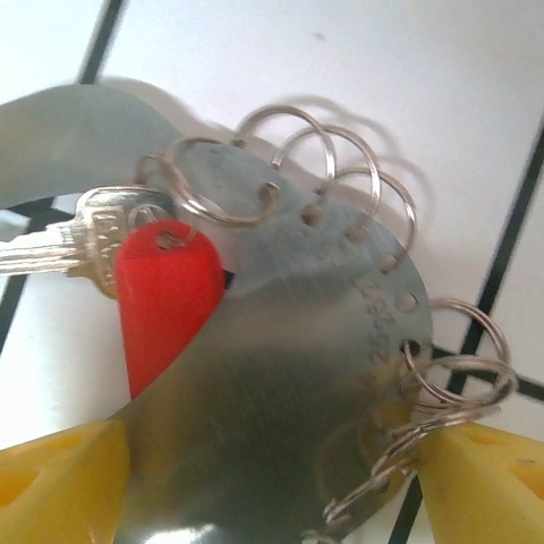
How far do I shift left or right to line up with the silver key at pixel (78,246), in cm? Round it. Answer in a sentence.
The lateral offset of the silver key at pixel (78,246) from the gripper fingertips is 4 centimetres to the left.
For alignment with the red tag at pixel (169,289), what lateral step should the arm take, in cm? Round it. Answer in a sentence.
To line the gripper up with the red tag at pixel (169,289), it needs to move 2 centimetres to the left.
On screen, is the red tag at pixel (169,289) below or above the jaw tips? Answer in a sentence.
The red tag at pixel (169,289) appears above the jaw tips in the picture.
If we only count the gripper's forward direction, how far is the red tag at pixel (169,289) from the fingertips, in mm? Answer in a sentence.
The fingertips would draw even with the red tag at pixel (169,289) after a forward move of 12 millimetres.
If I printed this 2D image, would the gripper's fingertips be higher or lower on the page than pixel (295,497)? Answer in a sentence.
The gripper's fingertips are higher in the 2D image.
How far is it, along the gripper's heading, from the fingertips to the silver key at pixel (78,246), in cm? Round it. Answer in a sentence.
Projected onto the approach axis, the distance from the fingertips to the silver key at pixel (78,246) comes to 2 centimetres.
